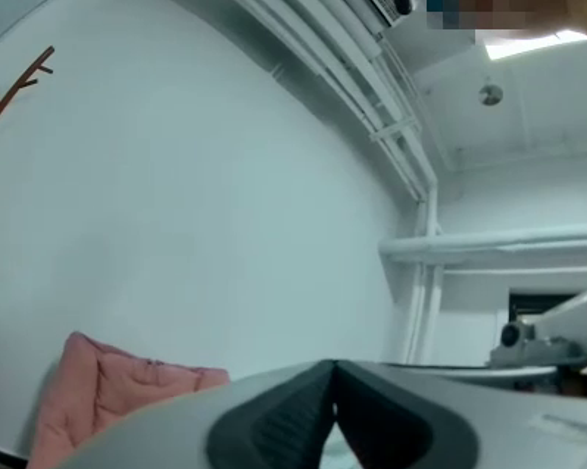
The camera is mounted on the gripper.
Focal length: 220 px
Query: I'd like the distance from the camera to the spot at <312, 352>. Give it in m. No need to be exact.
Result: I'd estimate 1.5 m.
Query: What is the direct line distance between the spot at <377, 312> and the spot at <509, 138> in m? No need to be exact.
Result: Around 2.4 m, point to point.
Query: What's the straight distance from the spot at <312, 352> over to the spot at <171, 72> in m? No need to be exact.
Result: Estimated: 2.0 m.
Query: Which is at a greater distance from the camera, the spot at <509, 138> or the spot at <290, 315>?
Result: It would be the spot at <509, 138>.
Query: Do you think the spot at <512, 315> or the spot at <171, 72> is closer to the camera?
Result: I'd say the spot at <171, 72>.
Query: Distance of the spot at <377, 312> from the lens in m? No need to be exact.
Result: Around 2.0 m.
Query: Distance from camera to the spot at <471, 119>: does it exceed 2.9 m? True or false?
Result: False
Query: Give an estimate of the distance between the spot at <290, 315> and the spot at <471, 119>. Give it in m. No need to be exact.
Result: approx 2.6 m
